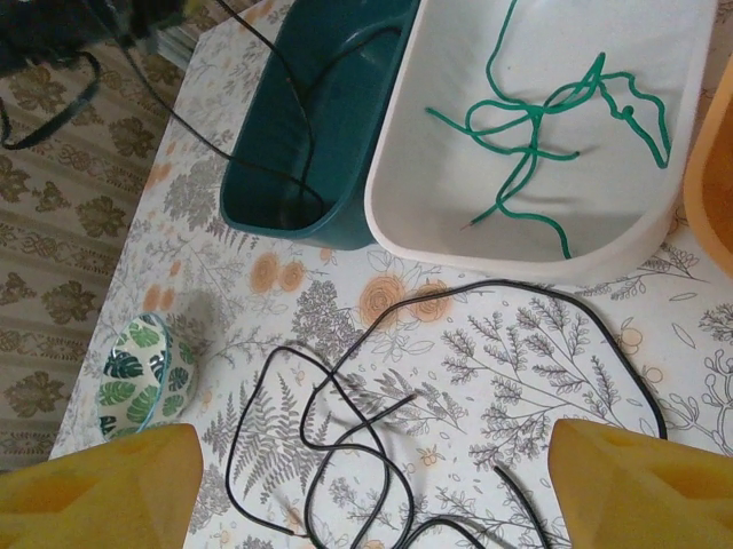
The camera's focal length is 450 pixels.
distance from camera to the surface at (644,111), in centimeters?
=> 24.5 centimeters
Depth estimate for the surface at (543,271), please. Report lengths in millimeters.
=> 191 millimeters
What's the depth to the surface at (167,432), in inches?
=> 3.3 inches
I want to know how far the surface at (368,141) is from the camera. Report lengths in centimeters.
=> 28.4 centimeters
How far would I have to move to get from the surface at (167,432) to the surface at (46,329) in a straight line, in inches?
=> 28.7 inches
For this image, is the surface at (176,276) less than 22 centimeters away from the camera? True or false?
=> false
